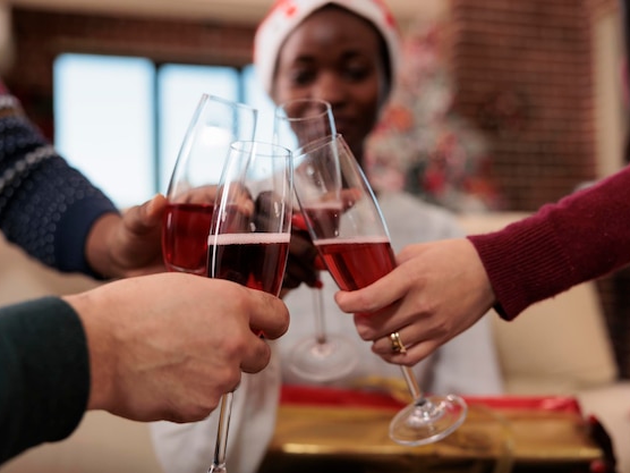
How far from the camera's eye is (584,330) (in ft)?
6.47

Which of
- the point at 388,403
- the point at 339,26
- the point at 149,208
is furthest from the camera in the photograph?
the point at 339,26

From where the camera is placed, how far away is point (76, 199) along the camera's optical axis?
40.8 inches

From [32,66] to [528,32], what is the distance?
3.54m

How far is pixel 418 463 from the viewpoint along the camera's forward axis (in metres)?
0.89

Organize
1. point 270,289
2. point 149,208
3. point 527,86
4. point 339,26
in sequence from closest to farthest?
point 270,289, point 149,208, point 339,26, point 527,86

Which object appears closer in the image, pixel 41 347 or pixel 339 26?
pixel 41 347

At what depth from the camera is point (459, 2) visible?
4.49 meters

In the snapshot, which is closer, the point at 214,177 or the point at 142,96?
the point at 214,177

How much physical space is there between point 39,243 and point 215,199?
0.54m

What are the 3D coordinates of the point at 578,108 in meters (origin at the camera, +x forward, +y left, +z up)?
(4.73, -1.79, 0.87)

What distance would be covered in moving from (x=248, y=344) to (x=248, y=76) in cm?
542

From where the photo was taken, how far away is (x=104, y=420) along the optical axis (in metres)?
0.88

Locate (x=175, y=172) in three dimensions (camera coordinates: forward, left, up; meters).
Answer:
(0.75, 0.15, 0.07)

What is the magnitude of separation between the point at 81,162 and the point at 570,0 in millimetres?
3615

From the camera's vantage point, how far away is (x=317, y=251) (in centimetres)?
76

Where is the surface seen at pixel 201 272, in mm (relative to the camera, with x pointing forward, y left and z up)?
(685, 112, -36)

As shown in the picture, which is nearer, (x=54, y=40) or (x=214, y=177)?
(x=214, y=177)

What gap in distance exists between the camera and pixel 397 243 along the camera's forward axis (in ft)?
4.44

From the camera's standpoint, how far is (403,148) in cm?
354

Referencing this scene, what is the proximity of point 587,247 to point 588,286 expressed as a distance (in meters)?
1.38

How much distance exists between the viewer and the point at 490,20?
14.9 feet

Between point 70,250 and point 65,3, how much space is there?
442 centimetres
